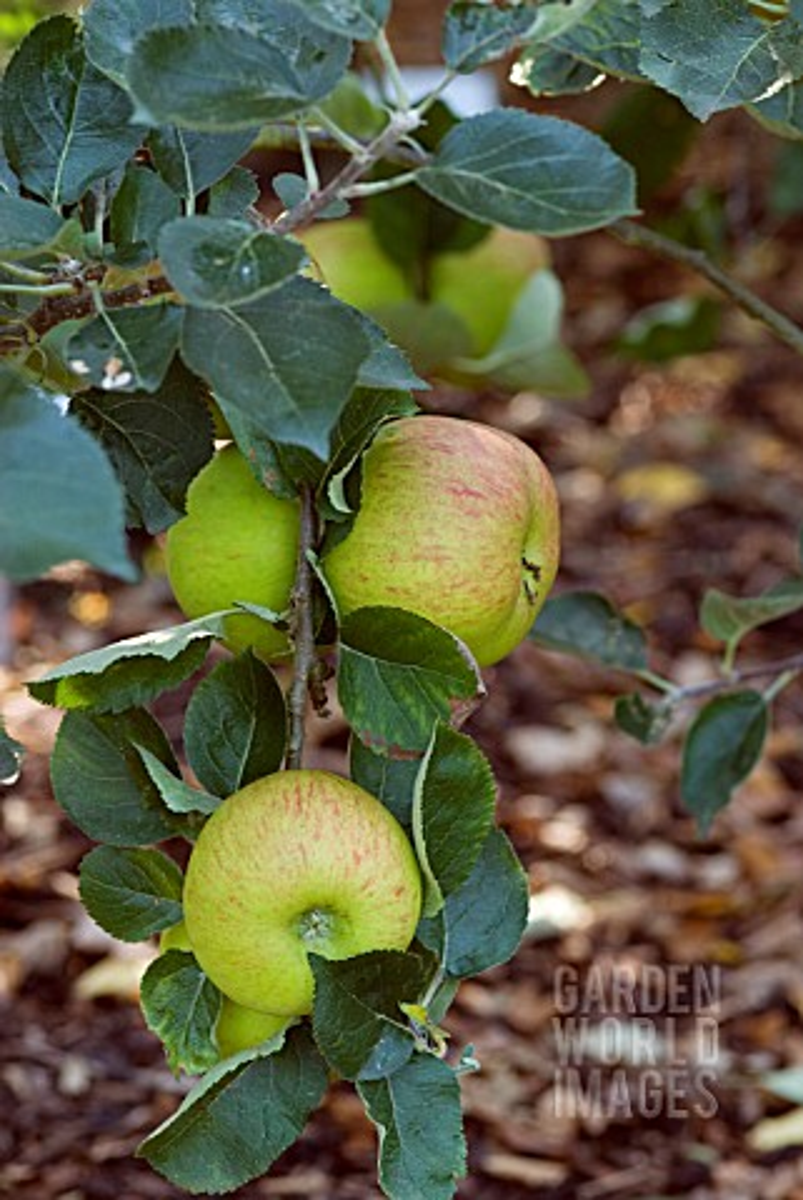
- Does the red-blushed apple @ <451, 531> have a width larger than 10 cm? Answer yes or no.
- No
- From this photo, how wide is the twig @ <301, 631>?
- 0.6 cm
